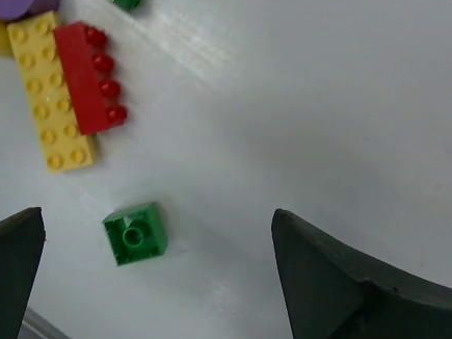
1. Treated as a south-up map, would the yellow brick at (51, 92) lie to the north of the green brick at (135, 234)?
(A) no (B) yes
A
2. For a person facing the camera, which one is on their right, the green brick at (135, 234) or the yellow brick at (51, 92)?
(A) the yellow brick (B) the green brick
A
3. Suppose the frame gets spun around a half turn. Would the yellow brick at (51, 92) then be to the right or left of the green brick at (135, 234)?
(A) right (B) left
A
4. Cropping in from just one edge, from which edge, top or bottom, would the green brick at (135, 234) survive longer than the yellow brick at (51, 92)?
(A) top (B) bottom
A
